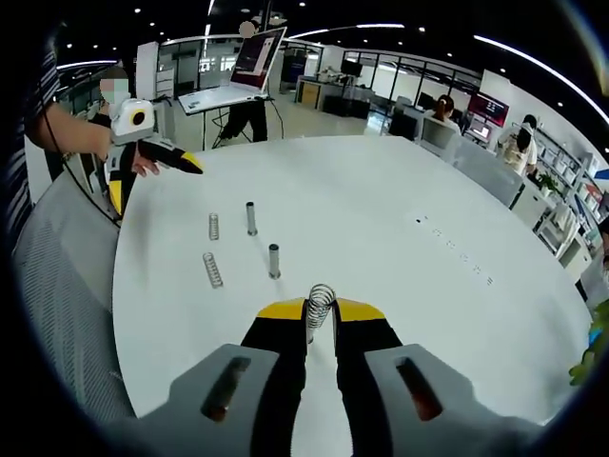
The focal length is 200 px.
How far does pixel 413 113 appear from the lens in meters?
3.677

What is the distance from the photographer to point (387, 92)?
444.9 cm

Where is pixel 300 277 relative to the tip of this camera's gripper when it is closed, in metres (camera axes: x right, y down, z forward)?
(-0.023, 0.020, 0.151)

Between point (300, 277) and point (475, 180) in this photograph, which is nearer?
point (300, 277)

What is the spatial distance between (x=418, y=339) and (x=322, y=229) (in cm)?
24.6

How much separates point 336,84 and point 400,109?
167.7 centimetres

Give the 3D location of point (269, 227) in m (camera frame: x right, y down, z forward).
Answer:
(-0.076, 0.014, 0.349)

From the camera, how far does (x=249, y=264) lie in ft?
0.914

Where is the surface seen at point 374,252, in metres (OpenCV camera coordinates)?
(0.107, 0.059, 0.339)

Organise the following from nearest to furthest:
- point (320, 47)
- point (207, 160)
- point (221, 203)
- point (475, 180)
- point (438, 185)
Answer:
point (221, 203) → point (207, 160) → point (438, 185) → point (475, 180) → point (320, 47)

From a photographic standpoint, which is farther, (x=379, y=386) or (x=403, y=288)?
(x=403, y=288)

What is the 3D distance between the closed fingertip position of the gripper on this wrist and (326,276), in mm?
161

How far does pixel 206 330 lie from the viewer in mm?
186

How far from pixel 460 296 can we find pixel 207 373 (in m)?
0.390

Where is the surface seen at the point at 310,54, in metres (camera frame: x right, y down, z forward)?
(-0.078, -4.740, 4.399)

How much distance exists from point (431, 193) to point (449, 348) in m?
0.518

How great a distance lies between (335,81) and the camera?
4.372 meters

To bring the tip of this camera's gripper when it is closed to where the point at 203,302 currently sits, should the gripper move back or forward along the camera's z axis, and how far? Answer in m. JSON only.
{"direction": "forward", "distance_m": 0.089}

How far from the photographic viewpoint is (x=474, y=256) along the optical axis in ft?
1.225

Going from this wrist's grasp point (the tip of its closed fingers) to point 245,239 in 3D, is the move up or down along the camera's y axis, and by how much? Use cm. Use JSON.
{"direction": "up", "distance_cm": 2.9}

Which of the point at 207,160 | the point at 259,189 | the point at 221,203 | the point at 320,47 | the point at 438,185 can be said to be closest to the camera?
the point at 221,203

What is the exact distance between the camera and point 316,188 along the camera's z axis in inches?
19.00

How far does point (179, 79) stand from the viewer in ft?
10.867

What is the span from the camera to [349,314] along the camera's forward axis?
93mm

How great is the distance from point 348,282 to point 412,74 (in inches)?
231.02

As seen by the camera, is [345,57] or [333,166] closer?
[333,166]

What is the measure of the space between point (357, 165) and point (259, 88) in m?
0.416
